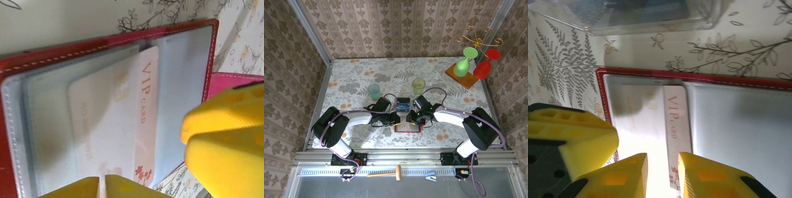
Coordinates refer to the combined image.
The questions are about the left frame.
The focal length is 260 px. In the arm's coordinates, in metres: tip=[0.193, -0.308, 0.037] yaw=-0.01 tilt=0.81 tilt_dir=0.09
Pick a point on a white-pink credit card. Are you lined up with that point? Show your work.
White-pink credit card: pixel (109, 114)
Spot straight below the gripper: (74, 169)
Offset right in the picture ≈ 0.021 m
Offset up in the picture ≈ 0.017 m
Picture right, in the arm's axes = (cos(yaw), sin(yaw)) = (cos(-0.01), sin(-0.01)) = (1.000, -0.010)
Picture up, in the arm's axes = (-sin(yaw), cos(yaw)) = (0.010, 1.000)
Move = offset right × picture right + offset up × picture up = 0.021 × (1.000, -0.010) + 0.017 × (0.010, 1.000) = (0.021, 0.017) m
Goal = tip + move = (0.193, -0.308) + (0.021, 0.017) = (0.214, -0.291) m
Length of the move = √(0.021² + 0.017²) = 0.027 m
Lined up (within 0.02 m)? 0.027 ≥ 0.02, so no
